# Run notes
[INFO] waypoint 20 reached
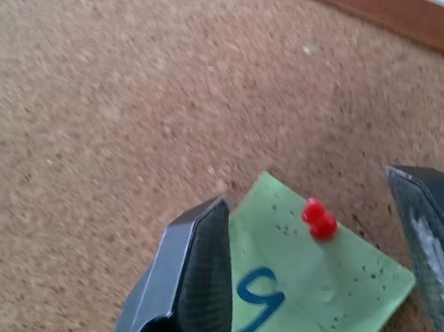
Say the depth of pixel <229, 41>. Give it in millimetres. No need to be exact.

160

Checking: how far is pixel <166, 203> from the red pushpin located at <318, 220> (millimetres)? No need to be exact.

51

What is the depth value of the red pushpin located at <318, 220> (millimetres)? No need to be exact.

112

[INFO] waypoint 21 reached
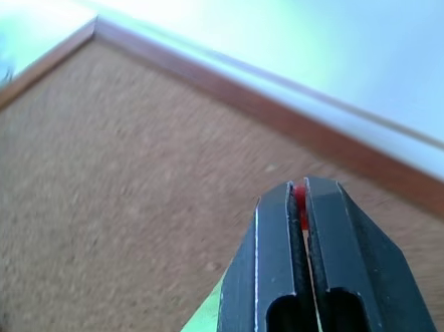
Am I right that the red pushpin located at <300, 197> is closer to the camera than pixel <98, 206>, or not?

Yes.

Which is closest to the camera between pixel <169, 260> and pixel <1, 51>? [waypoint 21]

pixel <169, 260>

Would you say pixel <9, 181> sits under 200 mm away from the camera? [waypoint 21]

No.

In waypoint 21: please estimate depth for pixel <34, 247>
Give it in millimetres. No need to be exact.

213

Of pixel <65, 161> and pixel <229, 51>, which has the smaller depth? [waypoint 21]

pixel <65, 161>

